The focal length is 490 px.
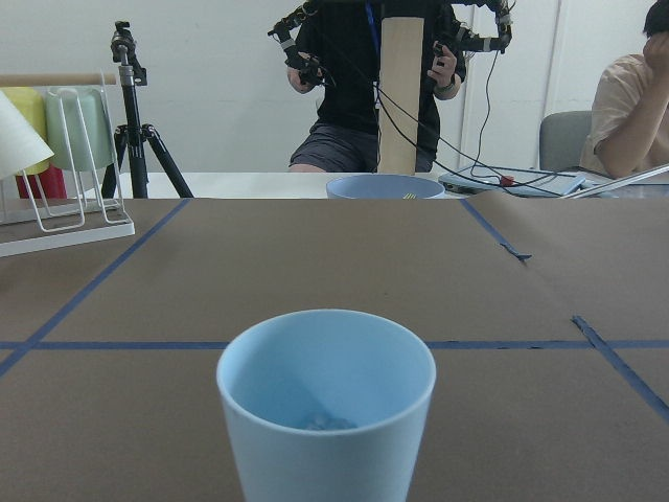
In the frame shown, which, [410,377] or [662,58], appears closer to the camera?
[410,377]

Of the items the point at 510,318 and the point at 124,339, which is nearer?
the point at 124,339

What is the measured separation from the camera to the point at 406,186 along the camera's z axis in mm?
874

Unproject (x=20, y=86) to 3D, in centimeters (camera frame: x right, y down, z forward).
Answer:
(-32.9, -17.5, 50.7)

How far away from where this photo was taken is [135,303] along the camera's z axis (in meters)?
0.399

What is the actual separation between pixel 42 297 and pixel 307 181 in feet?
2.978

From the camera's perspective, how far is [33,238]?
0.506 metres

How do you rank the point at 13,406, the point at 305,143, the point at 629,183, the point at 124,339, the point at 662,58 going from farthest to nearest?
the point at 305,143, the point at 662,58, the point at 629,183, the point at 124,339, the point at 13,406

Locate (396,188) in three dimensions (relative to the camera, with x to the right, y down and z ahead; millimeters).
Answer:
(112, -118, 881)

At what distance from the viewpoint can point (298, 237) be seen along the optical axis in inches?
21.67

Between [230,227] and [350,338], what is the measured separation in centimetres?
40.2

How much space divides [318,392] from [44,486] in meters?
0.138

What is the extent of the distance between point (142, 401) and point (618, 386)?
0.938 ft

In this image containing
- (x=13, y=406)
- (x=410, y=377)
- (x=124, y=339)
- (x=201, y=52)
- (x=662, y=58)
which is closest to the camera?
(x=410, y=377)

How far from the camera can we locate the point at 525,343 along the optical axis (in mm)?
343

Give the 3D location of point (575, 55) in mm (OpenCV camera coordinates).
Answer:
(1185, -974, 2388)

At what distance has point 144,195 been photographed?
0.817 metres

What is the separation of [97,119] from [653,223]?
2.220 ft

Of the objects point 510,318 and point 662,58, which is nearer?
point 510,318

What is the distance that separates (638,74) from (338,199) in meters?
1.110

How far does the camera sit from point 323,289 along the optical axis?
1.393ft

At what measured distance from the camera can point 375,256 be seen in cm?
49.6

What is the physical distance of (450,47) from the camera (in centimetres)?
135.0
